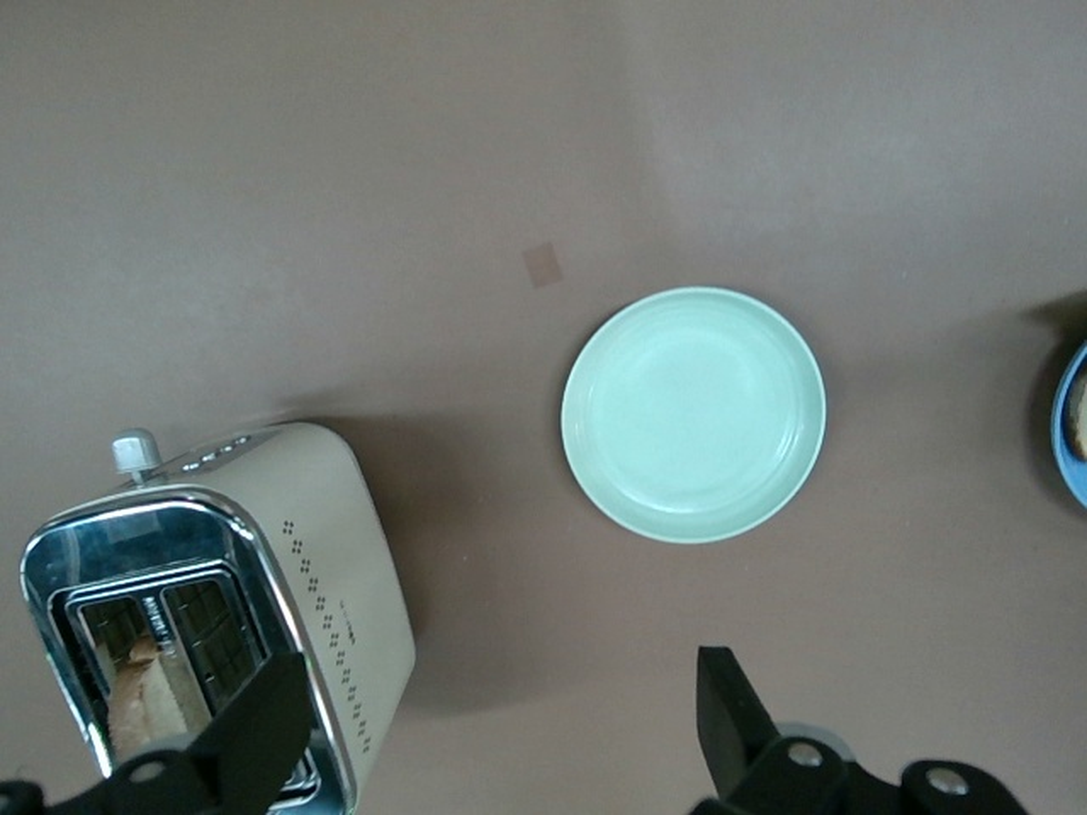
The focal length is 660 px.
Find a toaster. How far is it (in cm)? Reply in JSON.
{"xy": [240, 552], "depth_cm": 36.4}
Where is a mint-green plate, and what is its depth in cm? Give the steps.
Position in the image: (697, 398)
Edges: (563, 415), (824, 415)
Span in the image = 824 - 563 = 261 px
Actual span ≈ 20.0 cm
Distance from the camera = focal length · actual span / span in the image = 660 · 20.0 / 261 = 50.6 cm
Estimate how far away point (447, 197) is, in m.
0.493
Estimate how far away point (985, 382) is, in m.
0.510
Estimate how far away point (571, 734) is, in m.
0.595
